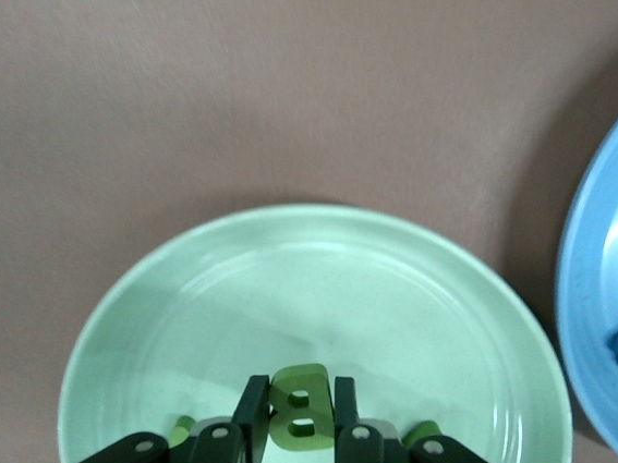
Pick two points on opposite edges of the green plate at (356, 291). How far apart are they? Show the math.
Real span ≈ 17.1 cm
Edge pixels: (84, 327), (558, 365)
Span in pixels = √((558 - 84)² + (365 - 327)²) = 476 px
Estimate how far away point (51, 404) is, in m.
0.192
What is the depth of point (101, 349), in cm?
16.1
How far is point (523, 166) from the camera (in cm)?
16.4
